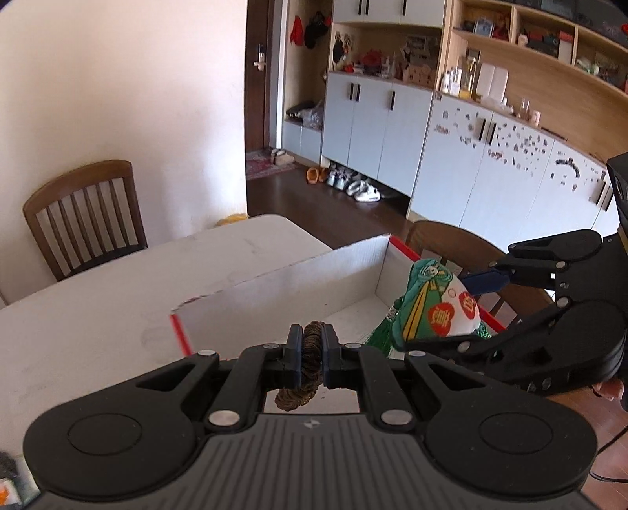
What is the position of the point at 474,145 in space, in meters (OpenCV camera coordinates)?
(0.976, -0.706, 1.462)

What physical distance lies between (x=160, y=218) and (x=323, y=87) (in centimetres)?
222.3

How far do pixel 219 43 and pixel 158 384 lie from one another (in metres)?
1.23

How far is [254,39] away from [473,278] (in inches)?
120.05

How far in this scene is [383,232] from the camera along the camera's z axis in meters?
1.97

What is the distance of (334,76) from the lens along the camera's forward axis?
203.6 cm

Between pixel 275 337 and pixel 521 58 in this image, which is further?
pixel 521 58

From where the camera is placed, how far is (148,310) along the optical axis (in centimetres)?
37.5

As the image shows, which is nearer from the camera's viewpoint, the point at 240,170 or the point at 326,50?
the point at 240,170

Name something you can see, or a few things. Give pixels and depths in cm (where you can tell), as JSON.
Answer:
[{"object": "white table", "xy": [98, 314], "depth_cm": 35.1}, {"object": "brown beaded bracelet", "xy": [310, 345]}]

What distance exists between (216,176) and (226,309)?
42.62 inches

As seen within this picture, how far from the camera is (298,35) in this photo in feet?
7.23

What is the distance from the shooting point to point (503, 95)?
4.465 feet

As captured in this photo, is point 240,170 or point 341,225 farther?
point 341,225

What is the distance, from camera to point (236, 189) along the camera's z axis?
1323 millimetres

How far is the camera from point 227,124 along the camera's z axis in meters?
1.10

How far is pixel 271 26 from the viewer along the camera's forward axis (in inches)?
84.92

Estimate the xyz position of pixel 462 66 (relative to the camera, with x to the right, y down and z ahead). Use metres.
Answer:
(1.004, -1.321, 1.437)
